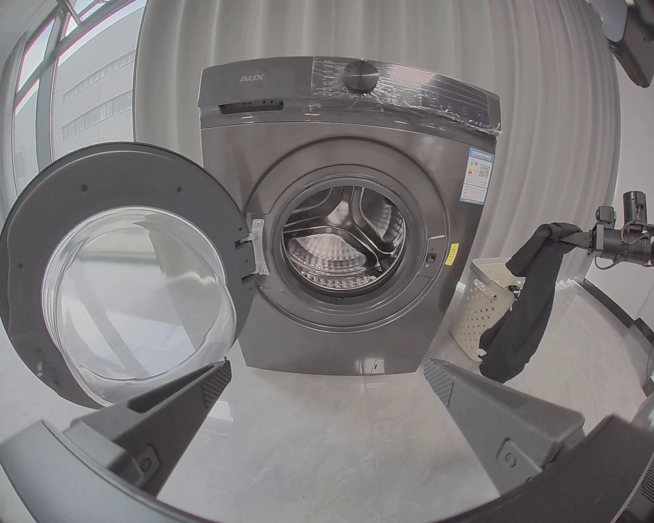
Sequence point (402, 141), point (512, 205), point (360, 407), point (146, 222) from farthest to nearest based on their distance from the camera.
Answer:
point (512, 205), point (360, 407), point (402, 141), point (146, 222)

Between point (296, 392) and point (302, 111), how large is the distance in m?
0.76

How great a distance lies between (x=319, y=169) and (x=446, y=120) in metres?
0.26

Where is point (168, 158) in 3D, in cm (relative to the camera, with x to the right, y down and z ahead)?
(-22.1, -14.4, 22.6)

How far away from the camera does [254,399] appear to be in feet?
1.88

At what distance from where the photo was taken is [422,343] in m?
0.59

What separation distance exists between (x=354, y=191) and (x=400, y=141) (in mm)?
331

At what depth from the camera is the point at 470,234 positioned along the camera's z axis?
0.42 meters

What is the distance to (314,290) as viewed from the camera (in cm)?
55.6

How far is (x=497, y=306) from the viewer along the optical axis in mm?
590

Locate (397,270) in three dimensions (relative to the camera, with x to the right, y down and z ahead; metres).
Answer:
(0.180, 0.024, 0.514)

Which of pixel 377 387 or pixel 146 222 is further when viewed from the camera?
pixel 377 387

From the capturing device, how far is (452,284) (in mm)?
482

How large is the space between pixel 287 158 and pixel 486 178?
414 millimetres

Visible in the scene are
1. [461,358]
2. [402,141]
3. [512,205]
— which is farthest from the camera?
[512,205]

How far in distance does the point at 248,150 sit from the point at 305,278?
0.35 meters

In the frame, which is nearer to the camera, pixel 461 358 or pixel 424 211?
pixel 424 211

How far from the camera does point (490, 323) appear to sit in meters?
0.62

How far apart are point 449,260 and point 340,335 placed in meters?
0.35

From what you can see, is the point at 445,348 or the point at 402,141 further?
the point at 445,348

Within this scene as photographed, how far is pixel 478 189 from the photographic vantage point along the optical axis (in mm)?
369

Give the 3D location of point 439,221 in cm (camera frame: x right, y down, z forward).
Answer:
(24.3, -8.7, 41.2)

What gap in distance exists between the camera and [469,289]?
2.393 feet
